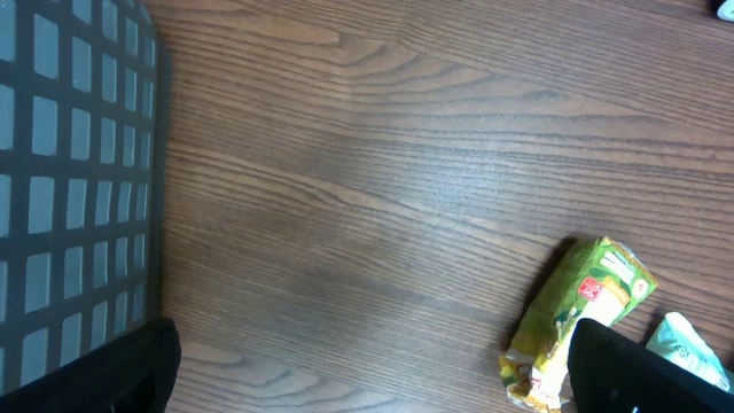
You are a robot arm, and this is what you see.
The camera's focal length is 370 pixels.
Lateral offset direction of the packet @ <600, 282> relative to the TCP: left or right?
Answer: Right.
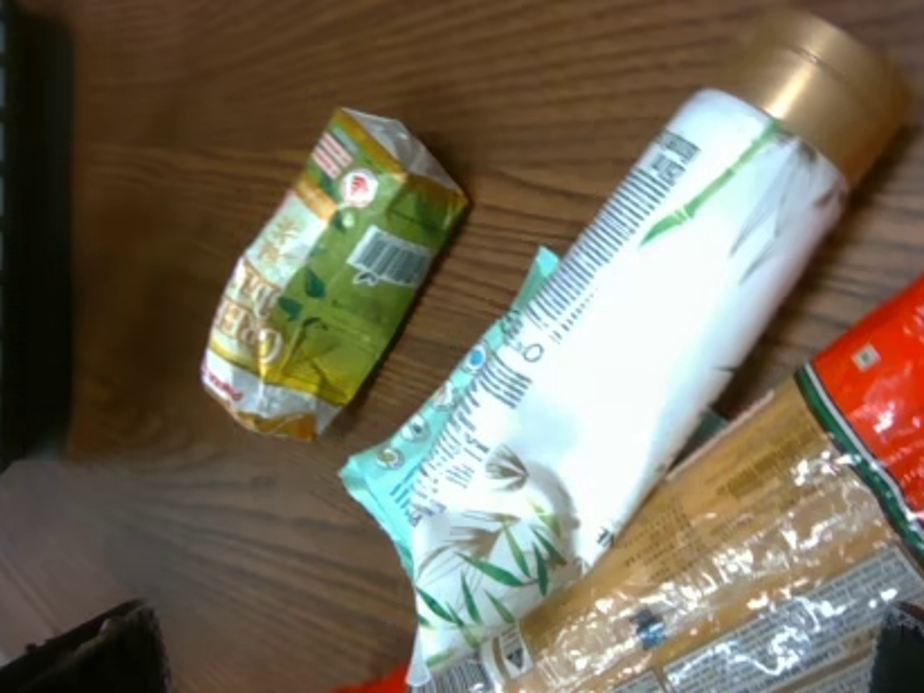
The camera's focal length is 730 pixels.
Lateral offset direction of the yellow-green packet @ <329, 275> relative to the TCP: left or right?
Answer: Left.
